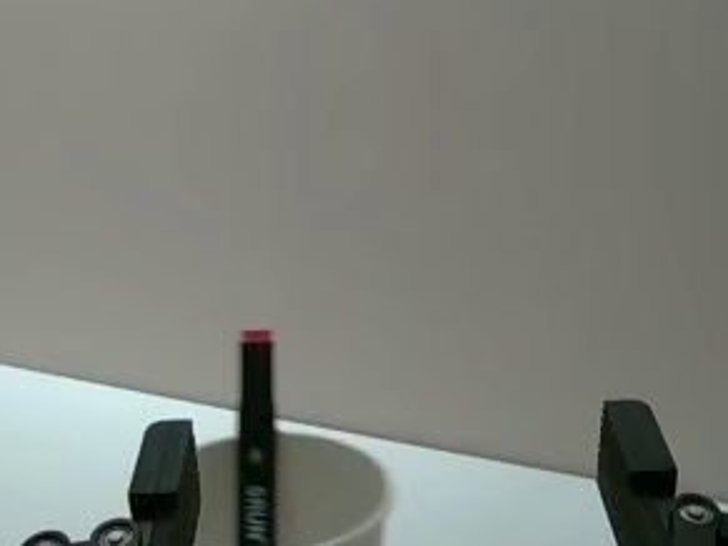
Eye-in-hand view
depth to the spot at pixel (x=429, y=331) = 61.2 cm.
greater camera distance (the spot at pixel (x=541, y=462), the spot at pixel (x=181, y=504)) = The spot at pixel (x=541, y=462).
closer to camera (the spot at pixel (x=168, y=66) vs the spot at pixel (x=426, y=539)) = The spot at pixel (x=426, y=539).
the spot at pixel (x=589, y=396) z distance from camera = 58.0 cm.
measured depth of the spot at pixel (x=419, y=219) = 59.4 cm.
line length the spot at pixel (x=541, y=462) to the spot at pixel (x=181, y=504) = 47.5 cm.
